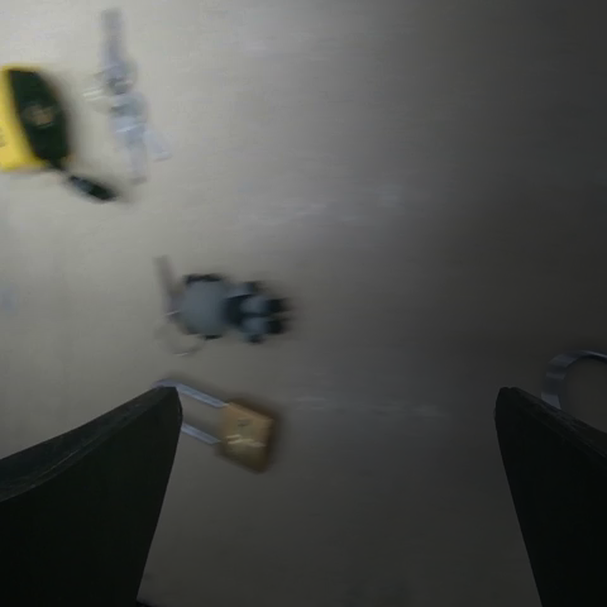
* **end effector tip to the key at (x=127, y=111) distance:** 0.205 m.
